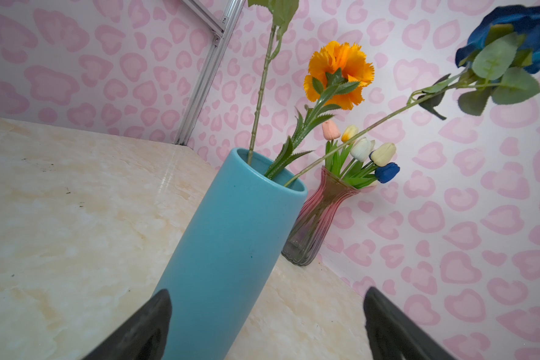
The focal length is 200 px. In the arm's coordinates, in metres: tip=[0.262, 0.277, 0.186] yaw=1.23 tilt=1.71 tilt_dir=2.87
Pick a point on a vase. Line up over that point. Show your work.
Vase: pixel (224, 257)
Spot straight below the gripper: below the picture
Offset right in the picture ~ -0.017 m
Offset up in the picture ~ 0.054 m
Picture right, in the arm's axes = (cos(yaw), sin(yaw)) = (cos(1.23), sin(1.23)) = (0.334, 0.942)
Picture up, in the arm's axes = (-sin(yaw), cos(yaw)) = (-0.942, 0.334)
Move = offset right * picture right + offset up * picture up = -0.017 * (0.334, 0.942) + 0.054 * (-0.942, 0.334) = (-0.057, 0.002) m
Goal = tip + move = (0.262, 0.277) + (-0.057, 0.002) = (0.205, 0.279) m
Distance to move = sqrt((-0.057)**2 + 0.002**2) = 0.057 m
Already lined up (within 0.02 m)? 0.057 >= 0.02, so no
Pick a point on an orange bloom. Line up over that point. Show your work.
Orange bloom: pixel (344, 56)
Spot straight below the gripper: below the picture
Offset right in the picture ~ 0.019 m
Offset up in the picture ~ 0.187 m
Picture right, in the arm's axes = (cos(yaw), sin(yaw)) = (cos(1.23), sin(1.23)) = (0.334, 0.942)
Picture up, in the arm's axes = (-sin(yaw), cos(yaw)) = (-0.942, 0.334)
Move = offset right * picture right + offset up * picture up = 0.019 * (0.334, 0.942) + 0.187 * (-0.942, 0.334) = (-0.170, 0.080) m
Goal = tip + move = (0.262, 0.277) + (-0.170, 0.080) = (0.092, 0.357) m
Distance to move = sqrt((-0.170)**2 + 0.080**2) = 0.188 m
Already lined up (within 0.02 m)? 0.188 >= 0.02, so no
